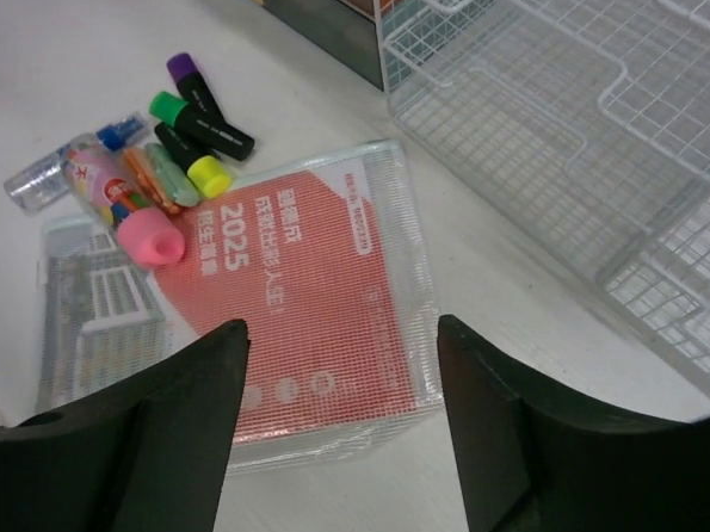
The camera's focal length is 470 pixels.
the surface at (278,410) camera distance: 33.3 cm.
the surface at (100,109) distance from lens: 46.6 cm.
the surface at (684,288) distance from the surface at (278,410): 29.6 cm.
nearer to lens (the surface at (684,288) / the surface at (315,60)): The surface at (684,288).
